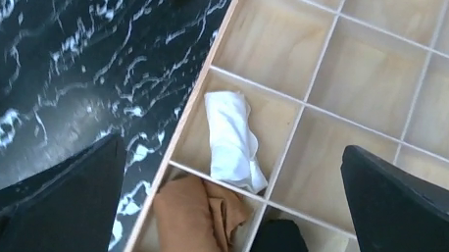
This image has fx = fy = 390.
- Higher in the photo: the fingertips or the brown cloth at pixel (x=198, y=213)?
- In the photo, the fingertips appear higher than the brown cloth at pixel (x=198, y=213).
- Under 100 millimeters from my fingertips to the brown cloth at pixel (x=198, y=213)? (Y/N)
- N
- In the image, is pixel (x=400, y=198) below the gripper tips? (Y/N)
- Y.
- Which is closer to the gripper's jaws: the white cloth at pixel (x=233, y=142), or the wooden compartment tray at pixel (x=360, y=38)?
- The white cloth, it's closer.
